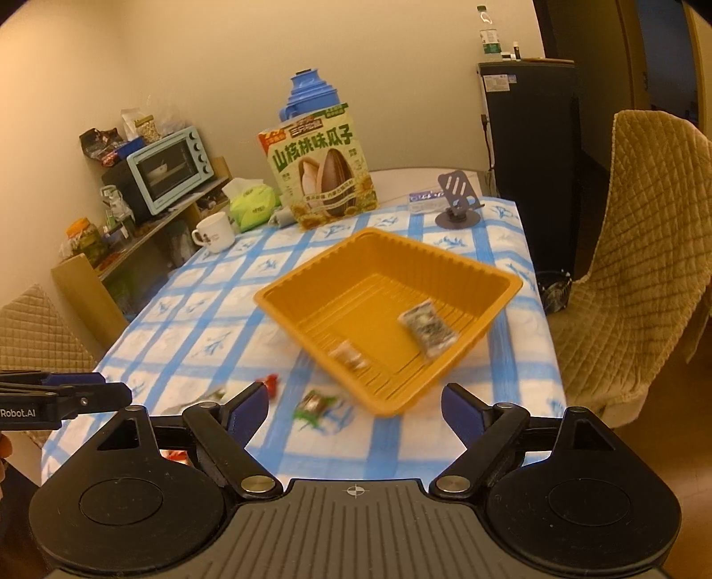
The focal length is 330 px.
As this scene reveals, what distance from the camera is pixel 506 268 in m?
0.449

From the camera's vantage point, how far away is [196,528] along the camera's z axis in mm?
42

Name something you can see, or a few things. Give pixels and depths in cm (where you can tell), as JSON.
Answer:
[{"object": "toaster oven", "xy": [166, 169], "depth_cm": 125.7}, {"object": "large sunflower-seed bag", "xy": [322, 171], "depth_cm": 66.5}, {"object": "orange plastic tray", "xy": [498, 278], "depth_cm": 35.1}, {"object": "small clear-wrapped snack", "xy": [349, 356]}, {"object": "clear grey snack packet", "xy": [426, 328]}]

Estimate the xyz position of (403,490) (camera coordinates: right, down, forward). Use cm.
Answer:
(0.9, 3.4, 5.6)

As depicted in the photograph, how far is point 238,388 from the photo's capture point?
0.406 meters

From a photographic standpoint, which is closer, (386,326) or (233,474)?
(233,474)

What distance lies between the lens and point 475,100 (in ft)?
3.392

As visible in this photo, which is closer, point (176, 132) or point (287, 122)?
point (287, 122)

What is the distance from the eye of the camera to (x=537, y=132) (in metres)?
0.785

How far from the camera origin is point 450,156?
3.972 ft

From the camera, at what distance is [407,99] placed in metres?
1.102

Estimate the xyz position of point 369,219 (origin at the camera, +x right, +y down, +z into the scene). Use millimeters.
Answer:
(30, -190, 702)

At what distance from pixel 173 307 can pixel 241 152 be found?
1.103 metres

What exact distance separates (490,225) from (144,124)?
1.485 metres

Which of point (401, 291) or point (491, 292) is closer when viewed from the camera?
point (491, 292)

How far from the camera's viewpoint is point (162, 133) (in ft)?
3.982

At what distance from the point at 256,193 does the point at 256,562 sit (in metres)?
0.917

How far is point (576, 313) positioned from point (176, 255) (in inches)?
64.15
